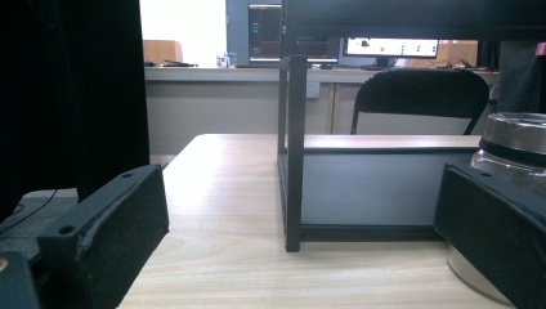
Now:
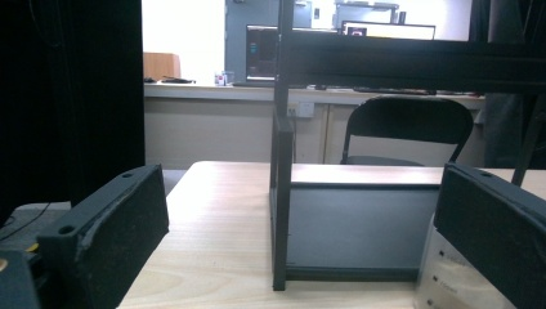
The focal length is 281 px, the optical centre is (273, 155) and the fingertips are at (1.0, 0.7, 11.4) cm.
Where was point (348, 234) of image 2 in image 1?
[366, 195]
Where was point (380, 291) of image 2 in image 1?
[407, 250]
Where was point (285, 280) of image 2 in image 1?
[299, 240]
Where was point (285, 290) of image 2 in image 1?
[299, 251]
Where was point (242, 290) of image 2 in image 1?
[251, 251]
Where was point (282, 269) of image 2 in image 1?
[296, 229]
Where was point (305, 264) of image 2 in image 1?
[322, 222]
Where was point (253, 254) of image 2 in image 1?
[262, 216]
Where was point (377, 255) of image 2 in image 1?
[401, 213]
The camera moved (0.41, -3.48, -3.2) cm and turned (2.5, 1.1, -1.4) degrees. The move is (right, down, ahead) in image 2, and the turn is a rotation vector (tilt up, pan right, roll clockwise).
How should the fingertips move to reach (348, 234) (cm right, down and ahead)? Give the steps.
In image 1: (366, 195)
Lens distortion: small
Without the rotation = (366, 195) rotated by (-2.5, -1.1, 1.4) degrees = (360, 210)
Parallax in y = 210 − 234 = -24 px
Pixels from centre = 210 − 155 = 55 px
Depth = (focal length × move down − pixels from centre × move ahead) ÷ parallax = (281 × (-3.48) − 55 × (-3.2)) ÷ (-24) = (-977.88 − (-176)) ÷ (-24) = -801.88 ÷ (-24) = 33.4 cm
Right of the camera = (x − centre x) × depth ÷ focal length = (348 − 273) × 33.4 ÷ 281 = 8.9 cm
Down from the camera = (y − centre y) × depth ÷ focal length = (234 − 155) × 33.4 ÷ 281 = 9.4 cm
Offset = (right, down, depth) − fingertips = (8.9, 9.4, 33.4) − (1.0, 0.7, 11.4) = (7.9, 8.7, 22.0) cm
Would the fingertips close on that exact spot? no
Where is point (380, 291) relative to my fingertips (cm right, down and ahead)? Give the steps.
In image 1: (407, 250)
Lens distortion: small
Without the rotation = (407, 250) rotated by (-2.5, -1.1, 1.4) degrees = (400, 266)
Parallax in y = 266 − 291 = -25 px
Pixels from centre = 266 − 155 = 111 px
Depth = (focal length × move down − pixels from centre × move ahead) ÷ parallax = (281 × (-3.48) − 111 × (-3.2)) ÷ (-25) = (-977.88 − (-355.2)) ÷ (-25) = -622.68 ÷ (-25) = 24.9 cm
Right of the camera ≈ 9.6 cm
Down from the camera ≈ 12.2 cm
Offset = (right, down, depth) − fingertips = (9.6, 12.2, 24.9) − (1.0, 0.7, 11.4) = (8.6, 11.5, 13.5) cm
Would the fingertips close on that exact spot? no
